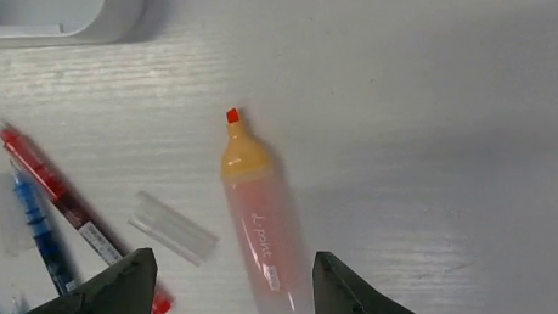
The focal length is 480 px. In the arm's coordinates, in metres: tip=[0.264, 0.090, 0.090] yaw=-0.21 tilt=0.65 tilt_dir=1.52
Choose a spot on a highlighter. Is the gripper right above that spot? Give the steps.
Highlighter: pixel (261, 211)
Going straight down, the gripper lands at: (256, 210)
Gap right in the picture ≈ 0.002 m
Gap up in the picture ≈ -0.001 m
Picture right, in the arm's axes = (cos(yaw), sin(yaw)) = (cos(-0.21), sin(-0.21)) = (0.978, -0.208)
Picture up, in the arm's axes = (-sin(yaw), cos(yaw)) = (0.208, 0.978)
Move = gap right × picture right + gap up × picture up = 0.002 × (0.978, -0.208) + (-0.001) × (0.208, 0.978) = (0.002, -0.001) m
Target = tip + move = (0.264, 0.090) + (0.002, -0.001) = (0.266, 0.089) m
Distance to move = √(0.002² + (-0.001)²) = 0.002 m
Lined up (within 0.02 m)? 0.002 < 0.02, so yes
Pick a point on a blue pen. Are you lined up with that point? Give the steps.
Blue pen: pixel (49, 246)
Going straight down, the gripper lands at: (256, 210)
Gap right in the picture ≈ -0.103 m
Gap up in the picture ≈ -0.022 m
Picture right, in the arm's axes = (cos(yaw), sin(yaw)) = (cos(-0.21), sin(-0.21)) = (0.978, -0.208)
Picture up, in the arm's axes = (-sin(yaw), cos(yaw)) = (0.208, 0.978)
Move = gap right × picture right + gap up × picture up = -0.103 × (0.978, -0.208) + (-0.022) × (0.208, 0.978) = (-0.105, 0.000) m
Target = tip + move = (0.264, 0.090) + (-0.105, 0.000) = (0.159, 0.090) m
Distance to move = √((-0.105)² + 0.000²) = 0.105 m
Lined up (within 0.02 m)? 0.105 ≥ 0.02, so no
